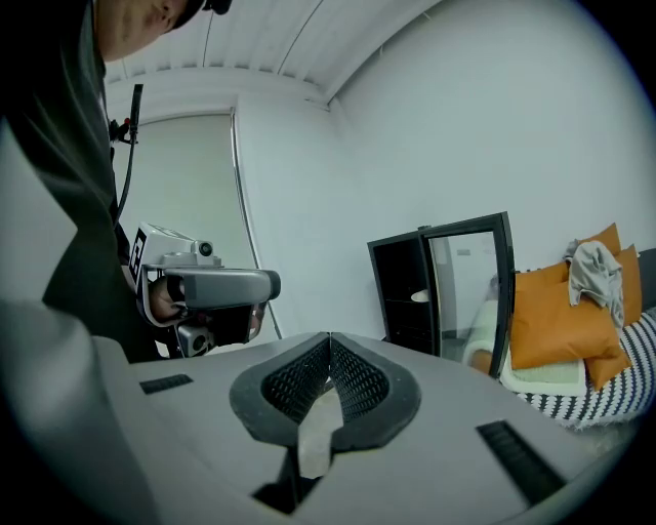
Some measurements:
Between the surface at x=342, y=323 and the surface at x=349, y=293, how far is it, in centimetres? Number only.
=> 23.9
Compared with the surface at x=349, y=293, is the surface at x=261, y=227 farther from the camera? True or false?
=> False
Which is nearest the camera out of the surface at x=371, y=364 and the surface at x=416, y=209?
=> surface at x=371, y=364
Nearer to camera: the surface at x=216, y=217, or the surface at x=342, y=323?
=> surface at x=216, y=217
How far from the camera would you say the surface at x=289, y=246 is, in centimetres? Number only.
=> 101.6
